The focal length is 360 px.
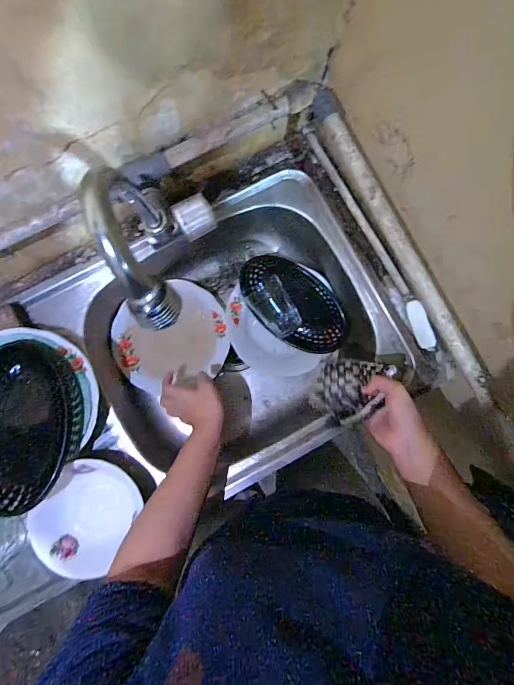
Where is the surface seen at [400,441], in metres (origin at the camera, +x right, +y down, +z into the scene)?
(0.173, 0.120, 0.441)

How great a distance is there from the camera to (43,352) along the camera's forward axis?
51.4 centimetres

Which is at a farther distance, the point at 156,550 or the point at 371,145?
the point at 371,145

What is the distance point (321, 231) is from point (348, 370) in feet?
0.782

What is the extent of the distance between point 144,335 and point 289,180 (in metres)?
0.369

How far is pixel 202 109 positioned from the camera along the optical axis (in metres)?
0.439

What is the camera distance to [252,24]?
36.7 cm

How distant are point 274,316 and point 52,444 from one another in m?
0.401

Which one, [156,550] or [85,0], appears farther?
[156,550]

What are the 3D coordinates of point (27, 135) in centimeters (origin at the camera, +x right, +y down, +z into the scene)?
(-22.3, -20.1, 35.3)

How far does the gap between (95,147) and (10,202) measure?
114 millimetres

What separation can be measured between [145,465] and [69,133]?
0.442 meters

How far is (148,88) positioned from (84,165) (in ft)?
0.365

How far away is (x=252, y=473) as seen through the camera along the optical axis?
0.551 meters

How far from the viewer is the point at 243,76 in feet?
1.386

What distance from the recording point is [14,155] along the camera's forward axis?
0.367 meters

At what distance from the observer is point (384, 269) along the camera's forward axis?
57.9 cm

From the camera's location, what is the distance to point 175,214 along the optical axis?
1.381 feet

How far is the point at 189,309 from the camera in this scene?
2.281ft

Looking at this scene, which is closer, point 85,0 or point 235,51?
point 85,0

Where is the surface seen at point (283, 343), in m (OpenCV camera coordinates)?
(0.049, 0.002, 0.682)

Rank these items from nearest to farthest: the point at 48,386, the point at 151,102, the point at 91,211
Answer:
the point at 91,211
the point at 151,102
the point at 48,386

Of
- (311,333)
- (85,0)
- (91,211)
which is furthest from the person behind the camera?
(311,333)
